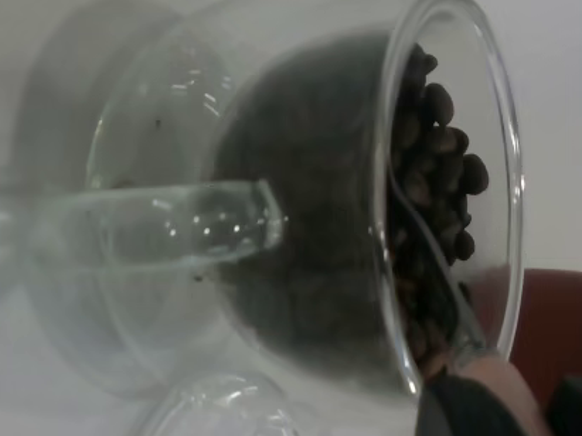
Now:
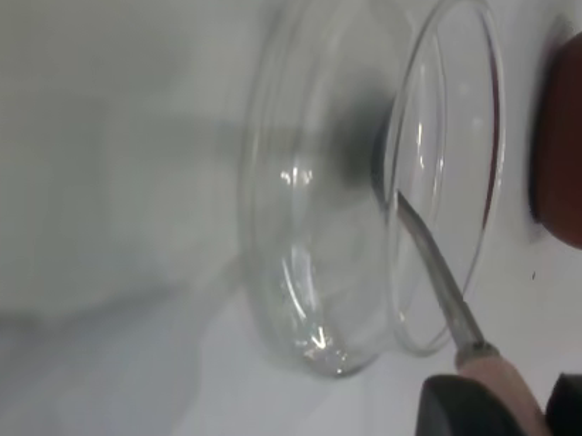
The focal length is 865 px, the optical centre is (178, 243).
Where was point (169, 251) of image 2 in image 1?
out of view
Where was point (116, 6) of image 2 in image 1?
out of view
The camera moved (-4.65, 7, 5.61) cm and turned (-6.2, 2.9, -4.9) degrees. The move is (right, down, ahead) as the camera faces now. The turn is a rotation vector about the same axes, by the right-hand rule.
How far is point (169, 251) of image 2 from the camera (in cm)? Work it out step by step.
In image 1: out of view, so can't triangulate
Estimated depth ≈ 15.2 cm
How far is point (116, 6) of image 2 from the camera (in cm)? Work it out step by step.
In image 1: out of view, so can't triangulate
Estimated depth ≈ 13.0 cm
